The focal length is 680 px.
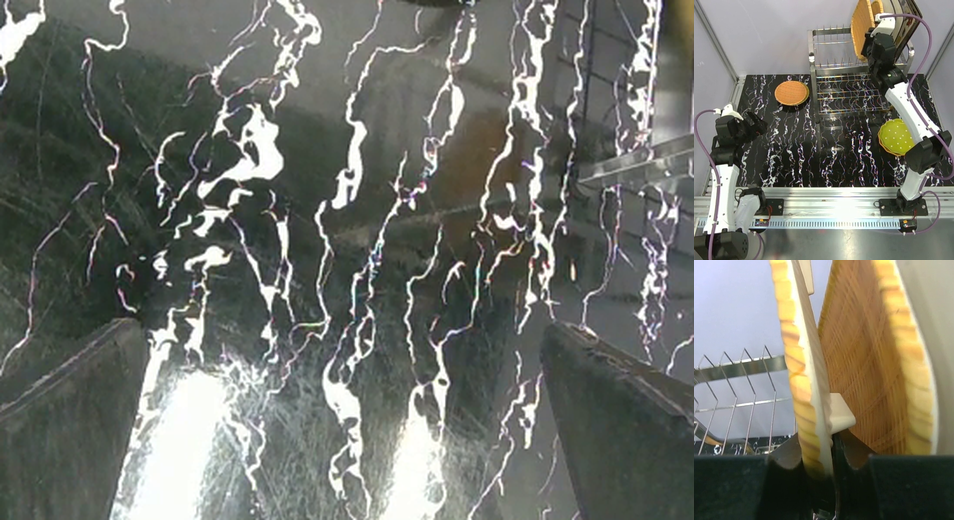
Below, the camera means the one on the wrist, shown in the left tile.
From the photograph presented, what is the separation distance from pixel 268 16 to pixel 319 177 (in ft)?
0.301

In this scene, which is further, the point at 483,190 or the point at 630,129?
the point at 630,129

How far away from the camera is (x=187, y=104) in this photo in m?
0.343

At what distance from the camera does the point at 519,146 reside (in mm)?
431

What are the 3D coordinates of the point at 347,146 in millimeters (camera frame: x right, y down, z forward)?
(0, -63, 379)

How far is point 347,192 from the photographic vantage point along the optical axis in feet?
1.235

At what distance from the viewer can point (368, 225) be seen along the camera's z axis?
14.99 inches

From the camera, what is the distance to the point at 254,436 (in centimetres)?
34.4

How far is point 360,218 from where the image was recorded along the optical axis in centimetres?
37.9

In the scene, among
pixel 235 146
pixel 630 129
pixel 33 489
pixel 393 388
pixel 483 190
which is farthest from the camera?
pixel 630 129

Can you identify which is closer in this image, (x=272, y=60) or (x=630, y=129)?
(x=272, y=60)

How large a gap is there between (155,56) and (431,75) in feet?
0.535

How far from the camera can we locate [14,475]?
0.090 meters

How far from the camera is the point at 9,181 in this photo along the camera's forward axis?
30.6 cm

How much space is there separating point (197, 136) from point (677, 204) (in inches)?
13.77

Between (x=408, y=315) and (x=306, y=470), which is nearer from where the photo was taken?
(x=306, y=470)

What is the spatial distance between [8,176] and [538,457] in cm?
33.3

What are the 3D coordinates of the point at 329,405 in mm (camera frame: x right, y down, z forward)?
(-9, 78, 362)

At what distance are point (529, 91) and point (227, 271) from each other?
234mm

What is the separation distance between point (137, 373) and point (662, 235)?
435 mm

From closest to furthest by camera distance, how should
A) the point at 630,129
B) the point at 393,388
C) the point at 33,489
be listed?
the point at 33,489 → the point at 393,388 → the point at 630,129

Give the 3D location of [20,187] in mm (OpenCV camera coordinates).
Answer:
(-148, -33, 307)

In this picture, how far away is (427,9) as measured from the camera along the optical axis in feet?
1.344
